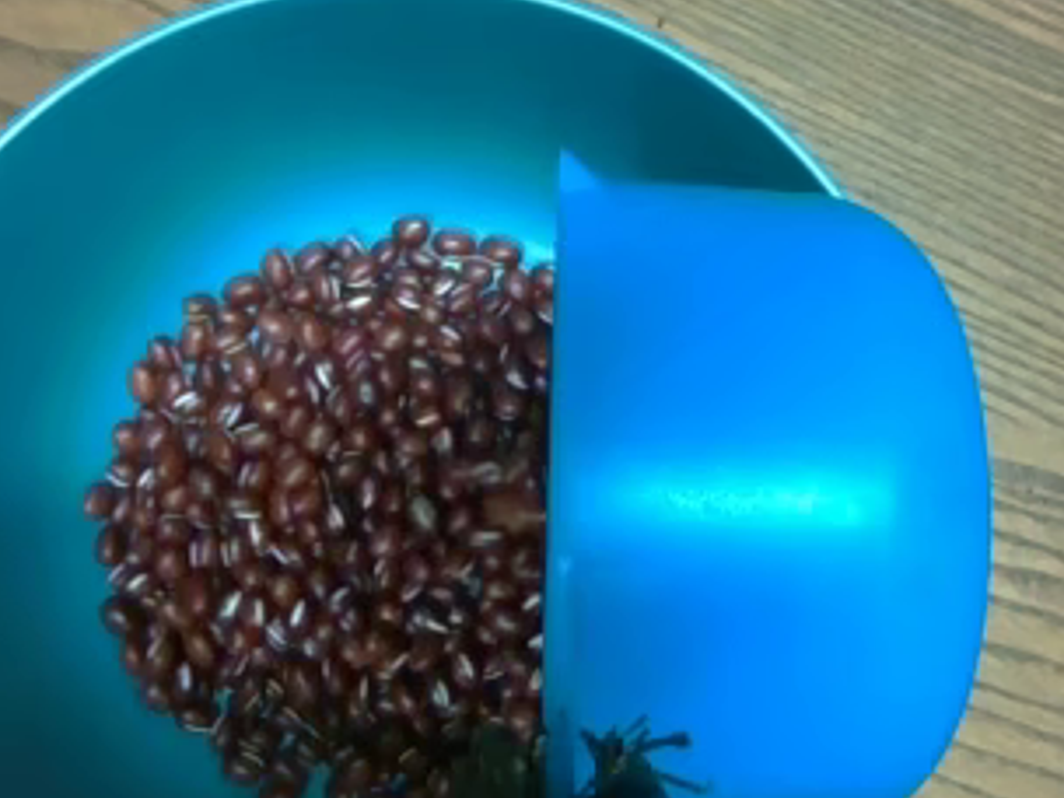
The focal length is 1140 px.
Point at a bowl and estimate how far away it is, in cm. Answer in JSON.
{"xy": [334, 103], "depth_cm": 19.9}
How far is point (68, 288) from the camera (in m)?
0.198
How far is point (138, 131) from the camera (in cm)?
18.3
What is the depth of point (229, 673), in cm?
21.3
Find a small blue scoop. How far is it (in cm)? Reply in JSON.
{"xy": [771, 484], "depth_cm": 10.5}
